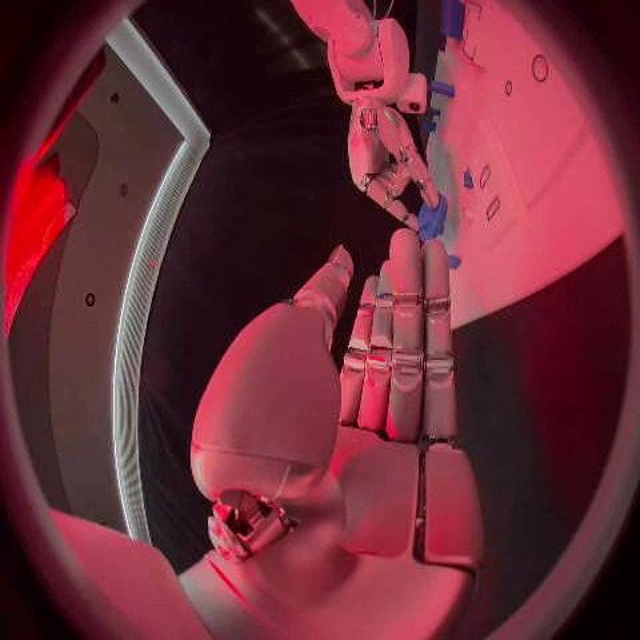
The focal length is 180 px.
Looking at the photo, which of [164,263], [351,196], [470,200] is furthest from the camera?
[164,263]

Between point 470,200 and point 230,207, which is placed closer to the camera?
point 470,200

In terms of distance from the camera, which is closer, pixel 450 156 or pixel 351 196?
pixel 450 156

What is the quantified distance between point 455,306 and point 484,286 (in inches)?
3.32

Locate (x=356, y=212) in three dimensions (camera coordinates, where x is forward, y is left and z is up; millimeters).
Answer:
(729, -142, 375)

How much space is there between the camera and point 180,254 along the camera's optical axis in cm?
93.6

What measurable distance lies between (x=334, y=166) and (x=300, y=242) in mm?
393

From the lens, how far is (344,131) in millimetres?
829

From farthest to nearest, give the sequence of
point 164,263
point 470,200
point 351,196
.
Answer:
point 164,263 → point 351,196 → point 470,200

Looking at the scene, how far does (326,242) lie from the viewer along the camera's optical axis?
732 millimetres

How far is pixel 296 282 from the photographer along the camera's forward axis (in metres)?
0.728

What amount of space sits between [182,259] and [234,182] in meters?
0.520

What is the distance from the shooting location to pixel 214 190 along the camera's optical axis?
976 mm

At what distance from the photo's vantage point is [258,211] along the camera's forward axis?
0.839m

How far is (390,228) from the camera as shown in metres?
0.688

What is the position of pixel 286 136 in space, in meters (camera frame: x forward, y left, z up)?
(0.912, 0.244, 0.939)

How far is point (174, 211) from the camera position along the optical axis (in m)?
1.020

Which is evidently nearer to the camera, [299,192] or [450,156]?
[450,156]

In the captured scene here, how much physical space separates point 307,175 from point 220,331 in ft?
2.485

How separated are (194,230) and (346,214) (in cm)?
97.8

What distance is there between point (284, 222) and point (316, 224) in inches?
6.31

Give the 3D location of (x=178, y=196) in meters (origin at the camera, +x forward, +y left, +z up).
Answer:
(1.046, 1.192, 0.805)

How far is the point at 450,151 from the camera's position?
210 millimetres
